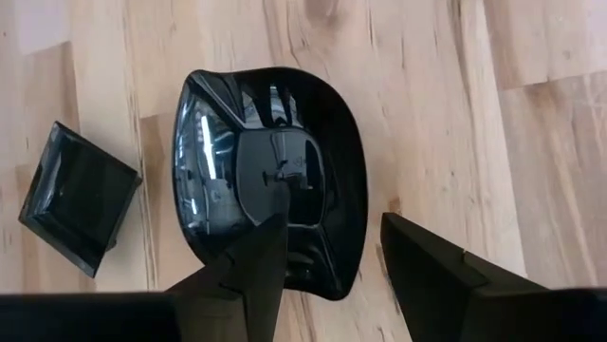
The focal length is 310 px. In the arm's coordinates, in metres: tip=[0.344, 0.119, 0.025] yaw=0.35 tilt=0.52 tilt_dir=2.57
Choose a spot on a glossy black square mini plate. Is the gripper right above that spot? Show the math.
Glossy black square mini plate: at (85, 184)
Going straight down, the gripper lands at: (344, 220)
Offset right in the picture ≈ -0.140 m
Offset up in the picture ≈ 0.013 m
Picture right, in the arm's axes = (cos(yaw), sin(yaw)) = (cos(0.35), sin(0.35)) = (0.939, 0.343)
Picture up, in the arm's axes = (-sin(yaw), cos(yaw)) = (-0.343, 0.939)
Move = offset right * picture right + offset up * picture up = -0.140 * (0.939, 0.343) + 0.013 * (-0.343, 0.939) = (-0.136, -0.036) m
Target = tip + move = (0.344, 0.119) + (-0.136, -0.036) = (0.208, 0.083) m
Length of the move = sqrt((-0.136)^2 + (-0.036)^2) = 0.141 m
Lined up (within 0.02 m)? 0.141 >= 0.02, so no
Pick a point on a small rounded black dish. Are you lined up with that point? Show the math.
Small rounded black dish: at (266, 136)
Going straight down, the gripper lands at: (344, 220)
Offset right in the picture ≈ -0.033 m
Offset up in the picture ≈ 0.033 m
Picture right, in the arm's axes = (cos(yaw), sin(yaw)) = (cos(0.35), sin(0.35)) = (0.939, 0.343)
Picture up, in the arm's axes = (-sin(yaw), cos(yaw)) = (-0.343, 0.939)
Move = offset right * picture right + offset up * picture up = -0.033 * (0.939, 0.343) + 0.033 * (-0.343, 0.939) = (-0.042, 0.020) m
Target = tip + move = (0.344, 0.119) + (-0.042, 0.020) = (0.302, 0.139) m
Length of the move = sqrt((-0.042)^2 + 0.020^2) = 0.047 m
Lined up (within 0.02 m)? 0.047 >= 0.02, so no
